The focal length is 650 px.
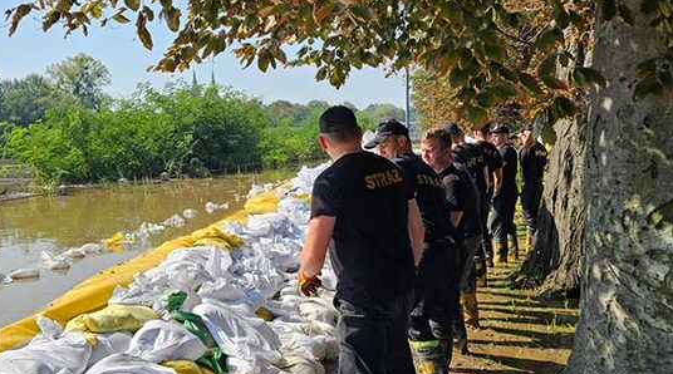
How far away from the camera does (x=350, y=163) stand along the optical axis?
2.33 m

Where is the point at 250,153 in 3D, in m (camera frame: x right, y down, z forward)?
(-3.62, -1.39, 26.95)

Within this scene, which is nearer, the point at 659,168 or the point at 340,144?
the point at 659,168

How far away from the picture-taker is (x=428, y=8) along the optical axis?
203 cm

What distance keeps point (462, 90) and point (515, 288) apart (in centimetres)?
428

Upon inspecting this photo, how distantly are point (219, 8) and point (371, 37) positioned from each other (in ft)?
3.06

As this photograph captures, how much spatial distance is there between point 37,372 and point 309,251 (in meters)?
1.47

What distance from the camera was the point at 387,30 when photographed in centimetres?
298

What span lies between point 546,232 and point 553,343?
1620mm

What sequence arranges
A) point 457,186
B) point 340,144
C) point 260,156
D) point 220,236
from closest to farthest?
point 340,144
point 457,186
point 220,236
point 260,156

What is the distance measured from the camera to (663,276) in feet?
6.31

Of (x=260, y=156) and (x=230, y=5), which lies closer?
(x=230, y=5)

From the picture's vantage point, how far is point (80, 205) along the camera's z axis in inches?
573

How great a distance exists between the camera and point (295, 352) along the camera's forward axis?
3418mm

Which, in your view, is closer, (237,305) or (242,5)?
(242,5)

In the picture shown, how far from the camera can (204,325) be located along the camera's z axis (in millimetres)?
3451

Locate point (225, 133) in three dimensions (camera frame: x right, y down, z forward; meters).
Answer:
(-4.50, -2.15, 25.88)

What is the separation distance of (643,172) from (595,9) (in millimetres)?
521

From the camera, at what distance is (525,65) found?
194cm

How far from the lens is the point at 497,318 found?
4.81 meters

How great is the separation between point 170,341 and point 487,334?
228 centimetres

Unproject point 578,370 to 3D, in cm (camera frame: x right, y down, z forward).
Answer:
(80, 61, 224)

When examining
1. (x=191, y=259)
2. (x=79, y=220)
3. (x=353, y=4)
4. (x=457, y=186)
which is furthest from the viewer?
(x=79, y=220)
